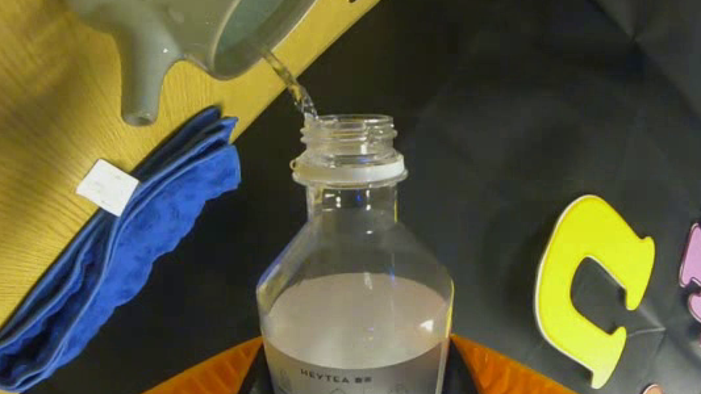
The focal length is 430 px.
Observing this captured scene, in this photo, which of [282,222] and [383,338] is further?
[282,222]

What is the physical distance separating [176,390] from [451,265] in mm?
431

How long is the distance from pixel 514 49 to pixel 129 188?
55.8cm

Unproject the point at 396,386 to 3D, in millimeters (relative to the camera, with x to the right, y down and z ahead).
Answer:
(12, 57, 100)

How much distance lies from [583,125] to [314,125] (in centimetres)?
59.4

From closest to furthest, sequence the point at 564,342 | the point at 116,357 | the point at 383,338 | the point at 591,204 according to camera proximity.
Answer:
the point at 383,338
the point at 116,357
the point at 564,342
the point at 591,204

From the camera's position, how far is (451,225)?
0.506 m

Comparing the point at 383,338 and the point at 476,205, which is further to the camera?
the point at 476,205

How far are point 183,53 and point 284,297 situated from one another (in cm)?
7.3

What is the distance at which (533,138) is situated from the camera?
1.819ft

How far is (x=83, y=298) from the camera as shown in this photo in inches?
7.42

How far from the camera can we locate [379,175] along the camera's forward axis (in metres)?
0.104

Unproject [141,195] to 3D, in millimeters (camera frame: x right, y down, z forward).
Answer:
(-114, 1, 208)

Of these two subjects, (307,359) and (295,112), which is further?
(295,112)

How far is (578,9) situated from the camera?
539 mm

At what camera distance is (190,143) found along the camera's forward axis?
244 millimetres

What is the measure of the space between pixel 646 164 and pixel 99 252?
30.17 inches

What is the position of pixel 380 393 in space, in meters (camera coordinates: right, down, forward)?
(0.008, 0.059, 0.099)

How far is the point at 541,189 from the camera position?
1.816ft

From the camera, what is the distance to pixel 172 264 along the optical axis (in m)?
0.408

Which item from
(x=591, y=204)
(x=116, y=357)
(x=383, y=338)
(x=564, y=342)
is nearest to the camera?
(x=383, y=338)

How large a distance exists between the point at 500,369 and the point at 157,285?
38.3 cm

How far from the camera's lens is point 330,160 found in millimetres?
104
